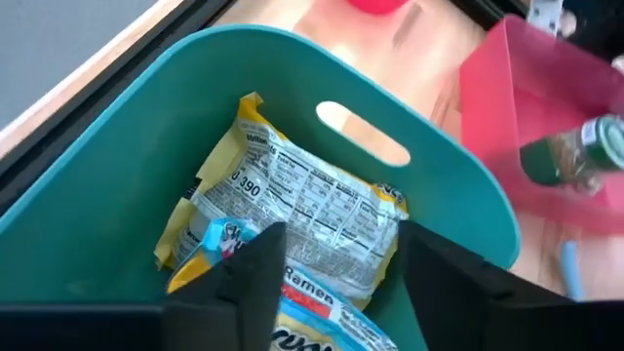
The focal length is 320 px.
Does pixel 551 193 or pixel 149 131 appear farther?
pixel 551 193

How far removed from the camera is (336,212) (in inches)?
6.65

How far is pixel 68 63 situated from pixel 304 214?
0.188m

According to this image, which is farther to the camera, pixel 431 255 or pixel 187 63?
pixel 187 63

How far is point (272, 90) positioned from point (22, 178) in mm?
145

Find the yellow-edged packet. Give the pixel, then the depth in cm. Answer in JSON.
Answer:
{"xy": [303, 214], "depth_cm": 16.5}

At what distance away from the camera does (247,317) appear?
6.3cm

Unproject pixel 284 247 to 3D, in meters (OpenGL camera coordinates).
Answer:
(-0.009, -0.021, -0.095)

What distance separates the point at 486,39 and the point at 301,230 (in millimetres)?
308

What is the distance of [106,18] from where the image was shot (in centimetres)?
22.7

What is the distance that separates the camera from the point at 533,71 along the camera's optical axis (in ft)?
1.251

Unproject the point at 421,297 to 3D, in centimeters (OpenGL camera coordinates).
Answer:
(3.0, -3.3, -8.8)

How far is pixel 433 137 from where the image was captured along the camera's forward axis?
154 mm

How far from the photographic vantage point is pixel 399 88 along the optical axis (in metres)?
0.322

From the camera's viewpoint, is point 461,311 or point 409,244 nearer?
point 461,311

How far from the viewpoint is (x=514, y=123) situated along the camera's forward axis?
0.277 meters

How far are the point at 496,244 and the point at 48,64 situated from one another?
0.290 metres

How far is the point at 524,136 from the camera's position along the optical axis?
37.5 cm
